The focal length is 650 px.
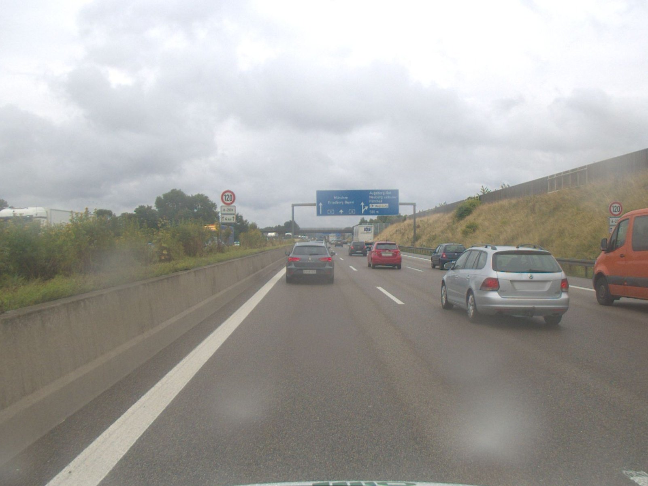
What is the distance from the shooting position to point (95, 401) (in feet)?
20.1

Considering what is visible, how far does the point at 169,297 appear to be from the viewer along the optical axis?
987cm

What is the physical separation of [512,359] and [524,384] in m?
1.67

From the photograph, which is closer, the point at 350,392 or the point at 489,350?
the point at 350,392

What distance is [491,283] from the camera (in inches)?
453

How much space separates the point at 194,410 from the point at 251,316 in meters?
7.15

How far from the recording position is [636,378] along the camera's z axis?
7.46m

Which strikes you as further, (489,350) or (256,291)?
(256,291)

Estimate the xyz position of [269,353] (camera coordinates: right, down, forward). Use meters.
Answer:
(-0.73, 1.43, 8.86)

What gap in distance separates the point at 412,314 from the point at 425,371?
5.75 m

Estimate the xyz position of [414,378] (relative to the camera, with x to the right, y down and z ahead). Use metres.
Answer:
(1.00, 1.44, 7.27)

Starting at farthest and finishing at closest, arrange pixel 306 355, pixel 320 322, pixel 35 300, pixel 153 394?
pixel 320 322, pixel 306 355, pixel 153 394, pixel 35 300

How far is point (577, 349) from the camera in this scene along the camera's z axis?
32.3 ft

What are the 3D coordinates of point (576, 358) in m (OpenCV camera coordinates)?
(3.42, 1.49, 8.83)

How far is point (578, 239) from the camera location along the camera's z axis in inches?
1753

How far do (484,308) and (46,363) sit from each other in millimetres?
8460

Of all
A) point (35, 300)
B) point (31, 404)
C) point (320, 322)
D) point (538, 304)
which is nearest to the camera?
point (31, 404)

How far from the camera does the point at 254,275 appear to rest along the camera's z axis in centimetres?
2255

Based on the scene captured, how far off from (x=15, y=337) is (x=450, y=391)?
411 centimetres

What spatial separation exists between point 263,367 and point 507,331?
5.13 meters

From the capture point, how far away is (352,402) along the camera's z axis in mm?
6226

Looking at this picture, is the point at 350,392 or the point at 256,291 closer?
the point at 350,392

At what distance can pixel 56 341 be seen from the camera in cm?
558
